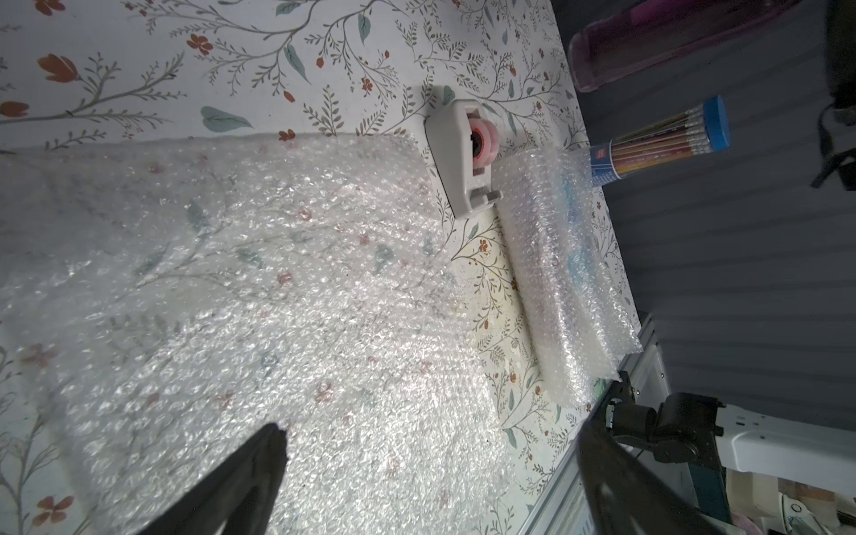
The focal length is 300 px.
<question>Please say if the tape dispenser near (x=451, y=152) is on the left or right of the tool.</question>
<answer>Right.</answer>
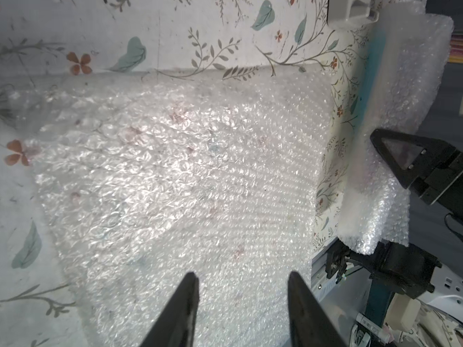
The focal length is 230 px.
<question>Please say if the flat bubble wrap near (x=181, y=174) is on the left or right of the tool.</question>
<answer>Left.</answer>
